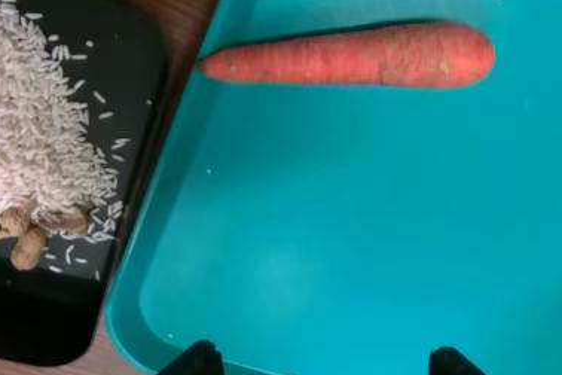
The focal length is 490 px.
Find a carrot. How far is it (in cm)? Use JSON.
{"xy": [425, 54], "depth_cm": 20.4}
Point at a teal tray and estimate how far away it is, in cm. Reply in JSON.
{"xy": [538, 220], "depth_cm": 27.9}
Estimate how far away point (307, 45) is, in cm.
20.2
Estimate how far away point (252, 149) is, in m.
0.243
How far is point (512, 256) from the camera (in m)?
0.287
